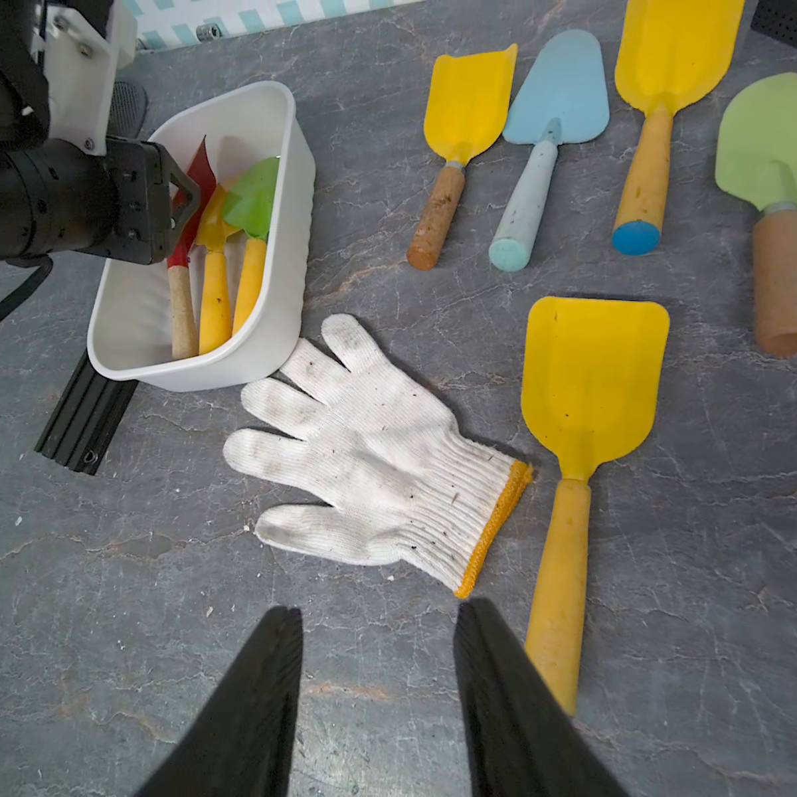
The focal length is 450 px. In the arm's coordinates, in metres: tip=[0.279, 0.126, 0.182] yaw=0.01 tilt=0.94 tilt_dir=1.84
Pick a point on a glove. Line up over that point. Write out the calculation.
Glove: at (370, 449)
Spot straight below the gripper: (484, 619)
Gap right in the picture ≈ -0.065 m
Gap up in the picture ≈ 0.095 m
Picture right, in the arm's axes = (cos(yaw), sin(yaw)) = (cos(0.01), sin(0.01)) = (1.000, 0.010)
Picture up, in the arm's axes = (-sin(yaw), cos(yaw)) = (-0.010, 1.000)
Move = gap right × picture right + gap up × picture up = -0.065 × (1.000, 0.010) + 0.095 × (-0.010, 1.000) = (-0.066, 0.094) m
Goal = tip + move = (0.279, 0.126) + (-0.066, 0.094) = (0.213, 0.220) m
Distance to move = √((-0.066)² + 0.094²) = 0.115 m
Lined up before moving (within 0.02 m)? 0.115 ≥ 0.02, so no
